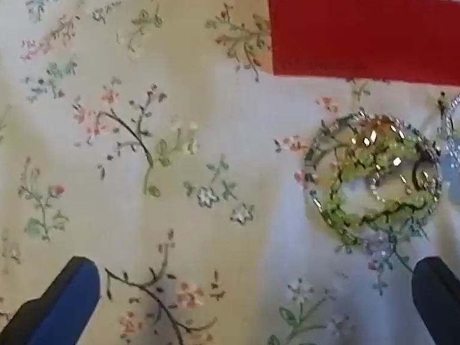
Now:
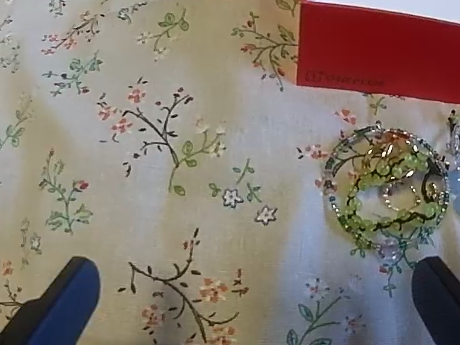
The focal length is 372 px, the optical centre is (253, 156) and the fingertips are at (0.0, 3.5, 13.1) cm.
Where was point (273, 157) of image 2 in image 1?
[249, 152]
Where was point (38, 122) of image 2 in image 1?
[16, 129]
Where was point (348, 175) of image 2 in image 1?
[331, 166]
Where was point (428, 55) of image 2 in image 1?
[409, 36]
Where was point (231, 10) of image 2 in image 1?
[205, 3]
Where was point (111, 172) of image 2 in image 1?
[86, 176]
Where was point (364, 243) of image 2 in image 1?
[350, 239]
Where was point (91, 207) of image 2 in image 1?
[67, 212]
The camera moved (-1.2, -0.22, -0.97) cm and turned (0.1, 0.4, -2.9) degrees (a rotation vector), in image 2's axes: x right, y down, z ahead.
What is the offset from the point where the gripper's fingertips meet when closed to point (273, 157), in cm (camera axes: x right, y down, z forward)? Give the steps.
Match in image 1: (249, 152)
Lens distortion: small
Without the rotation = (249, 152) rotated by (-0.1, -0.4, 2.9) degrees = (247, 152)
Parallax in x = 247 - 273 = -26 px
Pixels from centre = 247 - 253 = -6 px
Depth = (focal length · move right - pixels from centre · move ahead) / parallax = (372 · (-1.2) - (-6) · (-0.97)) / (-26) = (-446.4 - 5.82) / (-26) = -452.22 / (-26) = 17.4 cm
Right of the camera = (x - centre x) · depth / focal length = (273 - 253) · 17.4 / 372 = 0.9 cm
Down from the camera = (y - centre y) · depth / focal length = (157 - 156) · 17.4 / 372 = 0.0 cm
Offset = (right, down, depth) - fingertips = (0.9, 0.0, 17.4) - (0.0, 3.5, 13.1) = (0.9, -3.5, 4.3) cm
Between the fingers? no
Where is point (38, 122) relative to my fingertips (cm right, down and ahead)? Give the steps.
Match in image 1: (16, 129)
Lens distortion: too large to triangulate
Depth ≈ 20.4 cm
Right of the camera ≈ -13.4 cm
Down from the camera ≈ -2.1 cm
Offset = (right, down, depth) - fingertips = (-13.4, -2.1, 20.4) - (0.0, 3.5, 13.1) = (-13.4, -5.6, 7.3) cm
Between the fingers? no
